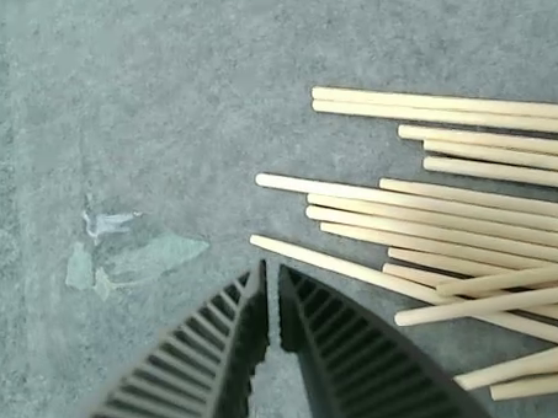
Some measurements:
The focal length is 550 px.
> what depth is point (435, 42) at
249 mm
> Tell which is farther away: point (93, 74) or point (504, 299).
point (93, 74)
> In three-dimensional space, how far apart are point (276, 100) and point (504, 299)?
140 mm
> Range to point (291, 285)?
125 mm
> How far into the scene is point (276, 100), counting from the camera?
273 mm
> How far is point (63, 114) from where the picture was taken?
325 mm
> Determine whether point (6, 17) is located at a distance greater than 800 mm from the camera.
no
